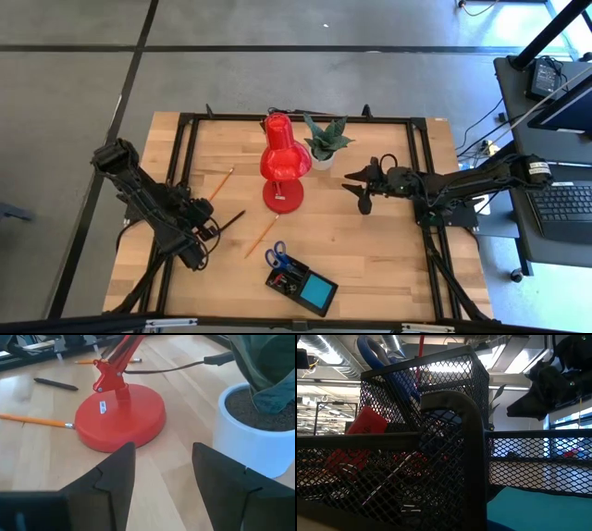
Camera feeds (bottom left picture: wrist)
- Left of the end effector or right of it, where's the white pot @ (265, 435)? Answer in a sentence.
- To grasp the white pot @ (265, 435), the jaws have to slide right.
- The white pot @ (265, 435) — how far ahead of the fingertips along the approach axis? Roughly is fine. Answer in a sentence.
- Counting only the direction the gripper points, the white pot @ (265, 435) is ahead of the jaw tips by 7 cm.
